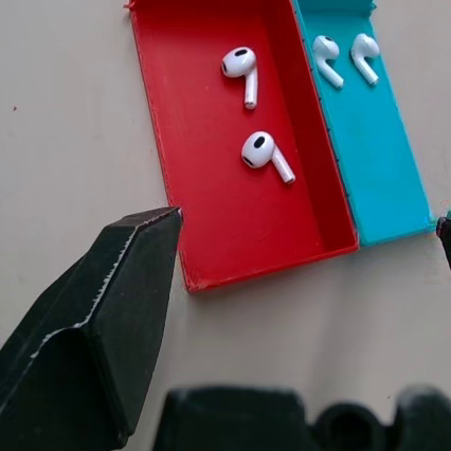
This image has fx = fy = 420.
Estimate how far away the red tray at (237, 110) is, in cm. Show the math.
Physical span ≈ 7.8 cm
Endpoints: (154, 128), (316, 94)
Apparent span = √((316 − 154)² + (128 − 94)²) = 166 px
Depth = focal length × physical span / apparent span = 420 × 7.8 / 166 = 19.7 cm
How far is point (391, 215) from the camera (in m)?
0.23
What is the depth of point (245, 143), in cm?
20.7
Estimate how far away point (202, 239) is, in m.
0.19
